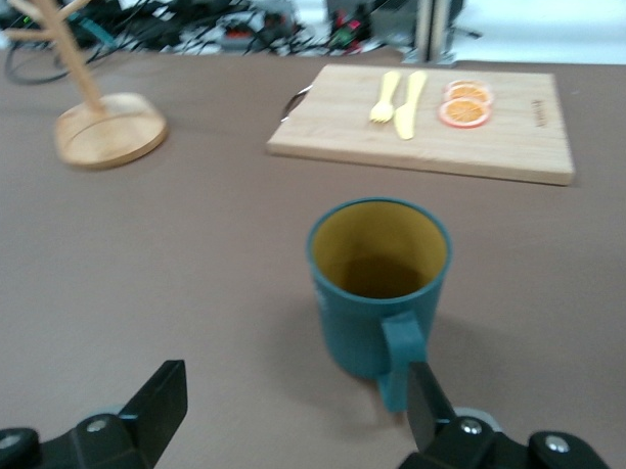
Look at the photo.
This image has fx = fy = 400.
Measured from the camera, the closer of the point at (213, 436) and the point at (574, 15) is the point at (213, 436).
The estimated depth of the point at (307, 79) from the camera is 64.2 cm.
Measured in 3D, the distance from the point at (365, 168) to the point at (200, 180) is 19.0 cm.
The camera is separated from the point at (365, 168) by 44.8 cm.
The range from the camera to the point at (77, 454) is 9.6 cm.
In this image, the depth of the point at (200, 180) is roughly 46.3 cm.
